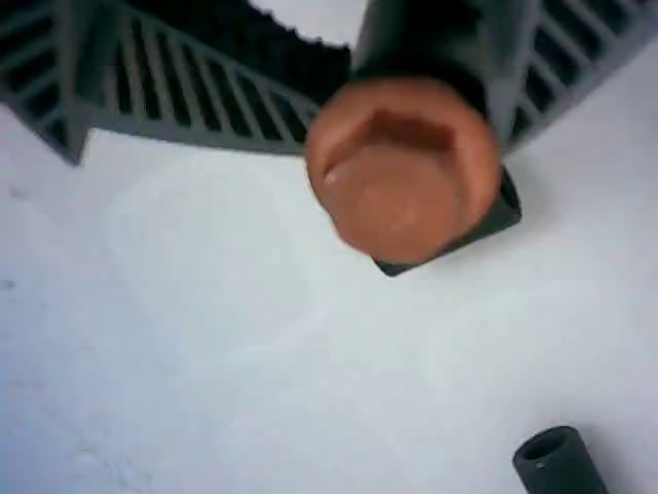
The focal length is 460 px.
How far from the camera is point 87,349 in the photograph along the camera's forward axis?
0.647 ft

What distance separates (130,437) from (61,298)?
0.218 feet

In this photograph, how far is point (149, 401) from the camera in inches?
7.65

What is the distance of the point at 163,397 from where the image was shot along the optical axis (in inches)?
7.70

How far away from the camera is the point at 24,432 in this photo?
18.4cm

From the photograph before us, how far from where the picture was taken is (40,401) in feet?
0.62

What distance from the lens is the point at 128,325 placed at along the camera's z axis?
0.20 metres

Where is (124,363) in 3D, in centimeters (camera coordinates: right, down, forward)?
(-8.6, 5.0, 19.8)

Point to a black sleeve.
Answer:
(423, 41)

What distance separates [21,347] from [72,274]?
35 mm

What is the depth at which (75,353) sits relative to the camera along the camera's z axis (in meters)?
0.20

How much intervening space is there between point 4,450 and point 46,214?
99 millimetres

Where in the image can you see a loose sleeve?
[559, 463]

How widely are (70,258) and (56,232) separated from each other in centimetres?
1.4

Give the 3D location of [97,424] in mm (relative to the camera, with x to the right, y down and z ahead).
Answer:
(-94, 72, 189)

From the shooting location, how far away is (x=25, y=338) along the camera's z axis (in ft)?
0.64
